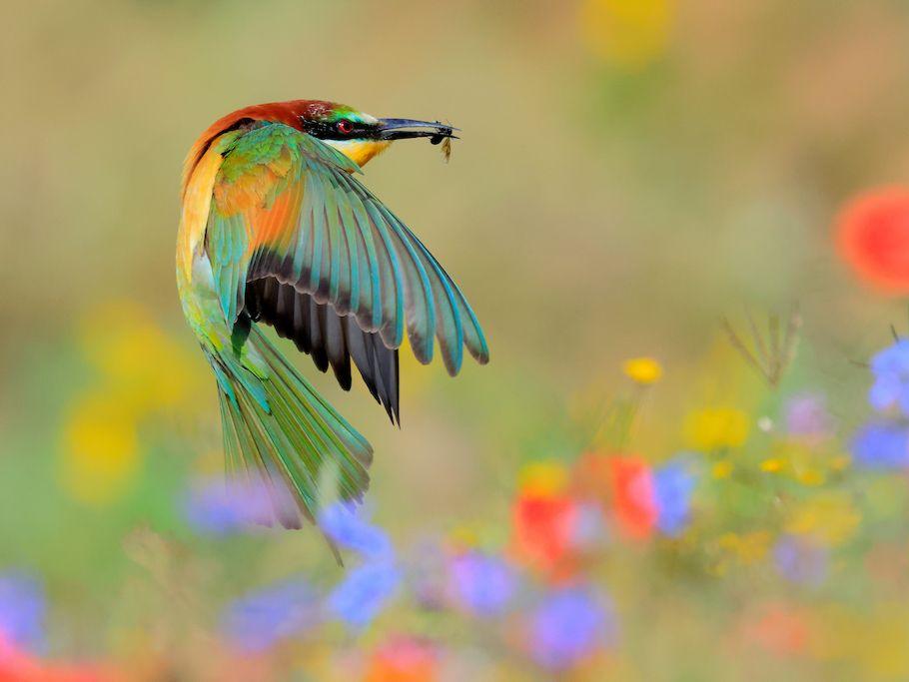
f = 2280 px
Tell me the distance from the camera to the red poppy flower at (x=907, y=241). 117.4cm
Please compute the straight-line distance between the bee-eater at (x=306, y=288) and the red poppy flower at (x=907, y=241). 49.6cm
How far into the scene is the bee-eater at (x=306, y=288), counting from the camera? 76.0cm
